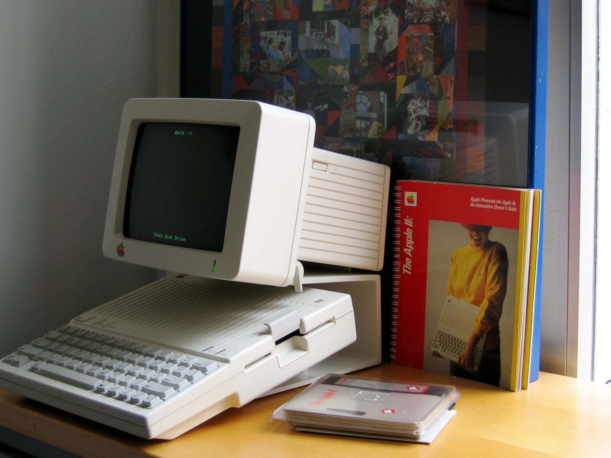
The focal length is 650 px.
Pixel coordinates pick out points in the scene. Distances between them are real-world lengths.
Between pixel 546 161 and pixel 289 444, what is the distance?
0.67m

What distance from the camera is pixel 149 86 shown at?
4.94 feet

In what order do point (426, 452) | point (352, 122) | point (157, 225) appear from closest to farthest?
point (426, 452) → point (157, 225) → point (352, 122)

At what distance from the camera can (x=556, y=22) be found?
44.0 inches

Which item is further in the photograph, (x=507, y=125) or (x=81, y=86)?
(x=81, y=86)

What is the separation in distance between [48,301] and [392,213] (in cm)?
73

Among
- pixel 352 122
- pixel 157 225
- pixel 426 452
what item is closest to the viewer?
pixel 426 452

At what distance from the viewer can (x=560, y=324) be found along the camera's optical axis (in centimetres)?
115

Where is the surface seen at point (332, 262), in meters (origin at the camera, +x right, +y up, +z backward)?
(0.04, -0.06, -1.09)

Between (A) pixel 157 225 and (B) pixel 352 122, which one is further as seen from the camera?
(B) pixel 352 122

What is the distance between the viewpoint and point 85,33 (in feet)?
4.41

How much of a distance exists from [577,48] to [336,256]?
547 millimetres

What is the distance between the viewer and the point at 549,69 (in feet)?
3.69

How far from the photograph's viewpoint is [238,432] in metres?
0.86

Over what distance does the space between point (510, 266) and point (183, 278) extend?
57 cm

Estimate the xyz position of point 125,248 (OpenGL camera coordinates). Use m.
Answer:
(-0.30, -0.03, -1.06)

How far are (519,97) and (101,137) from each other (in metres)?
0.86

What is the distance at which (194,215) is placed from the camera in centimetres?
98

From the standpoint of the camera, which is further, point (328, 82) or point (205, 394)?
point (328, 82)

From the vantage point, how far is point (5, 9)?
1198 mm

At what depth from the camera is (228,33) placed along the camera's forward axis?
141cm

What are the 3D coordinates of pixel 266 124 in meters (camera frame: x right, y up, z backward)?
(-0.05, 0.14, -0.89)

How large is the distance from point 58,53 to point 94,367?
2.33ft
